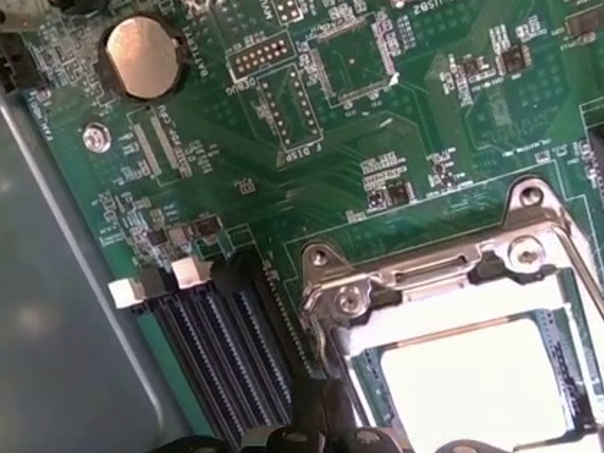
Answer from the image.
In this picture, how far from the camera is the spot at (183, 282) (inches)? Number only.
5.7

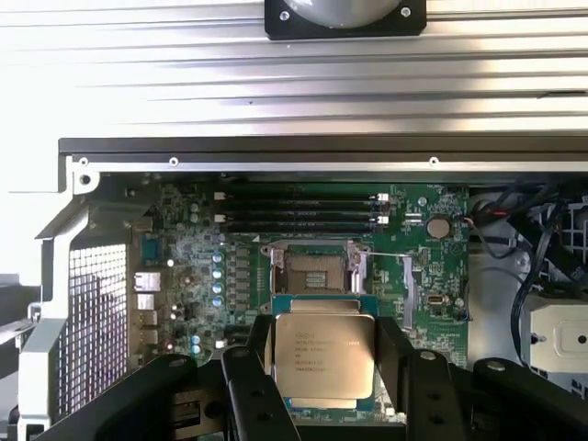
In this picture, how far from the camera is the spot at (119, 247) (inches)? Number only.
11.7

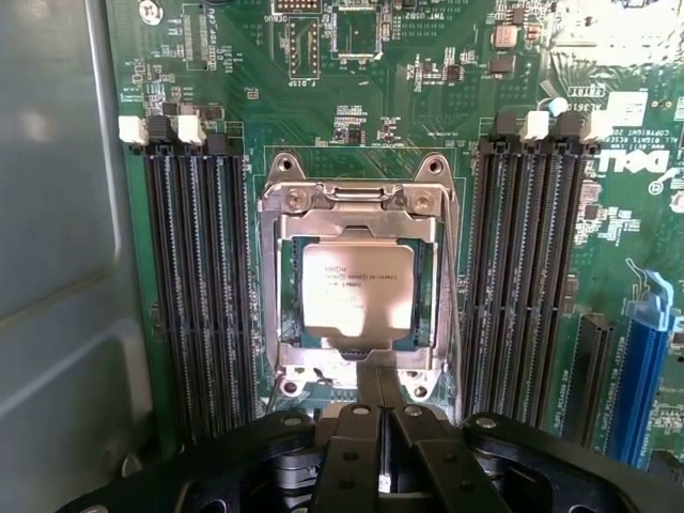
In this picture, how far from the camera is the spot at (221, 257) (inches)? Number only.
6.6

